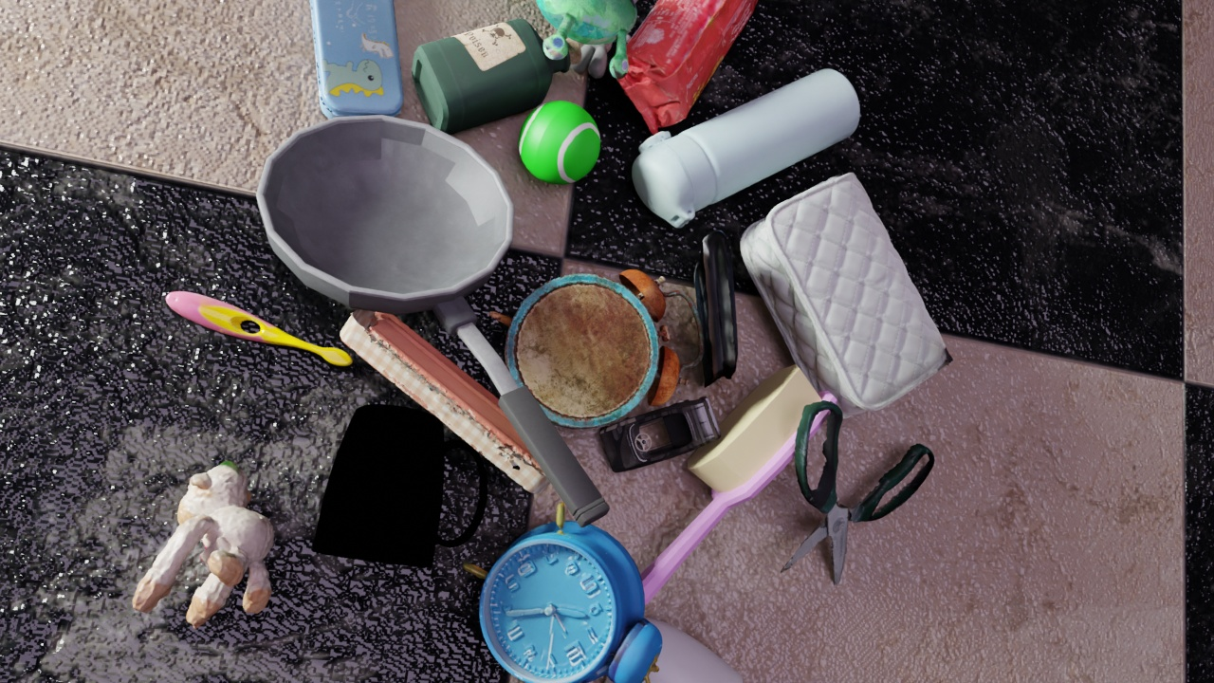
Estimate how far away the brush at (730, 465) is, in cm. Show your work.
Opposite edges: (831, 394), (643, 584)
True size parallel to the image plane ≈ 21.0 cm
Size in the image = √((831 − 643)² + (584 − 394)²) = 267 px
Focal length ≈ 870 px
Distance from the camera = focal length × true size / size in the image = 870 × 21.0 / 267 = 68.4 cm
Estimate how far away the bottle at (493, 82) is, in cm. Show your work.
Opposite edges: (421, 104), (568, 59)
True size parallel to the image plane ≈ 12.2 cm
Size in the image = √((568 − 421)² + (104 − 59)²) = 154 px
Distance from the camera = focal length × true size / size in the image = 870 × 12.2 / 154 = 68.9 cm
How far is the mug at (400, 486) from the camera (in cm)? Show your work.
Opposite edges: (323, 494), (488, 493)
True size parallel to the image plane ≈ 11.6 cm
Size in the image = √((488 − 323)² + (494 − 493)²) = 165 px
Distance from the camera = focal length × true size / size in the image = 870 × 11.6 / 165 = 61.2 cm
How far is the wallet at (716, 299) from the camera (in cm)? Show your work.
Opposite edges: (711, 232), (722, 378)
True size parallel to the image plane ≈ 11.7 cm
Size in the image = √((722 − 711)² + (378 − 232)²) = 146 px
Distance from the camera = focal length × true size / size in the image = 870 × 11.7 / 146 = 69.7 cm
